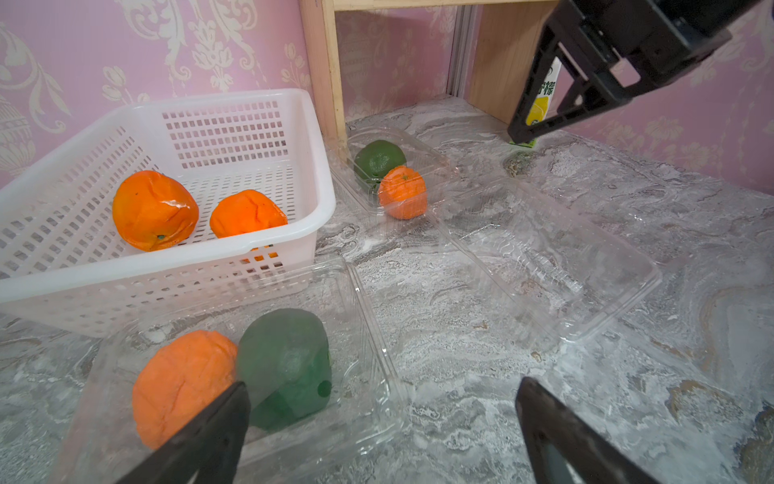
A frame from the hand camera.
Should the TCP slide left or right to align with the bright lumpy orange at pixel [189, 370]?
left
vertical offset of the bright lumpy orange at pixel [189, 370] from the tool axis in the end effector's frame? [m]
0.054 metres down
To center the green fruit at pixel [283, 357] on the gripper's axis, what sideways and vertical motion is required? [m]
0.061 metres left and 0.046 metres down
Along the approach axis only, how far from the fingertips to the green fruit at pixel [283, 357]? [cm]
5.3 centimetres
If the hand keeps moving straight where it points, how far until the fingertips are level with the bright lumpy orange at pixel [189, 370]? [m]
0.051 metres
